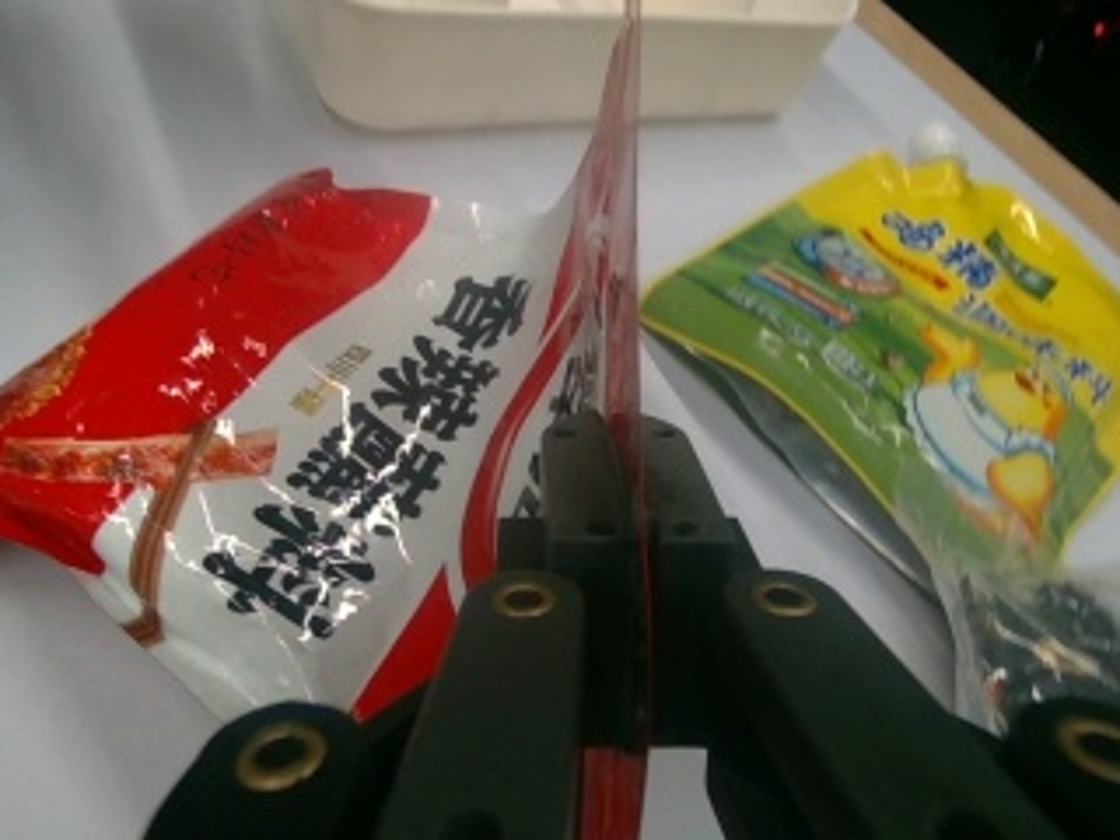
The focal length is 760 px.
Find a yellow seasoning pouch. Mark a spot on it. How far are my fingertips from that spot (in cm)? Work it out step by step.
Where the fingertips would meet: pixel (604, 478), depth ≈ 11.2 cm
Yellow seasoning pouch: pixel (904, 306), depth ≈ 25.1 cm
Forward = object depth - fingertip depth = 25.1 - 11.2 = 13.9 cm
Right of the fingertips ≈ 11.1 cm
Down from the fingertips ≈ -4.7 cm
Straight-line distance = sqrt(forward^2 + right^2 + down^2) = sqrt(13.9^2 + 11.1^2 + (-4.7)^2) = 18.4 cm
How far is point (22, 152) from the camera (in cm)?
22.7
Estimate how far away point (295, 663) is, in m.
0.14
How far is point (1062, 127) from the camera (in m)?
1.50
